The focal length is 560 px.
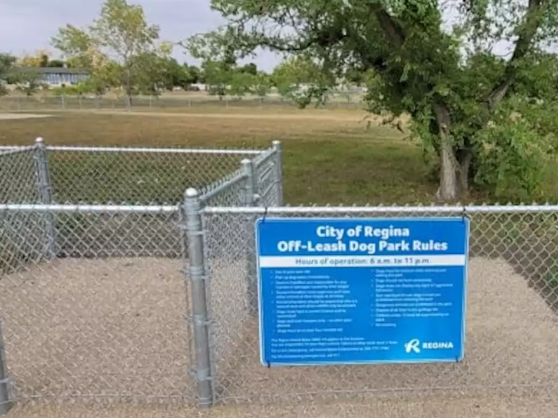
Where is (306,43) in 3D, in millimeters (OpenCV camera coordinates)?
(479, -2924, 9808)

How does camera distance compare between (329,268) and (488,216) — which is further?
(488,216)

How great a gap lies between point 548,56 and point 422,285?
673cm

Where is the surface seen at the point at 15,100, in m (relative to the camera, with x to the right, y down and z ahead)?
(-22.30, -9.18, 47.28)

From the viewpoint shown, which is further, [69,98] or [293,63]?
[69,98]

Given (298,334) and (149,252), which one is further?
(149,252)

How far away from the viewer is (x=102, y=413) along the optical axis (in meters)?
3.07

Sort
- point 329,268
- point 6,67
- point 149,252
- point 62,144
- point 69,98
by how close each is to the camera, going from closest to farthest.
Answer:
point 329,268
point 149,252
point 62,144
point 69,98
point 6,67

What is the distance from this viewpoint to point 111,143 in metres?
19.0

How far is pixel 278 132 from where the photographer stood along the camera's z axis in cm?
2330

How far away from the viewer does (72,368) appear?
363 centimetres

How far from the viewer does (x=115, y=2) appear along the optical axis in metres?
50.8

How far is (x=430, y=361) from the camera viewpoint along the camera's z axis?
303cm

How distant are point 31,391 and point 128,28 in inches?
2083

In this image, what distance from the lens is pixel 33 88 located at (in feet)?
206

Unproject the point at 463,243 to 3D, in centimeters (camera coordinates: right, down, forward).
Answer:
(95, 18, 285)

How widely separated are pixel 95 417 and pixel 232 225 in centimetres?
141

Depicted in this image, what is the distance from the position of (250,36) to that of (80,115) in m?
29.9

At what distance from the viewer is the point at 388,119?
10.4 metres

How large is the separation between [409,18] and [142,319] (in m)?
6.03

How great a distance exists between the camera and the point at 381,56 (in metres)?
9.13

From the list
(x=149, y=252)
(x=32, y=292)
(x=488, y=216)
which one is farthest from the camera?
(x=488, y=216)

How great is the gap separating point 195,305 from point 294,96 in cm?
825
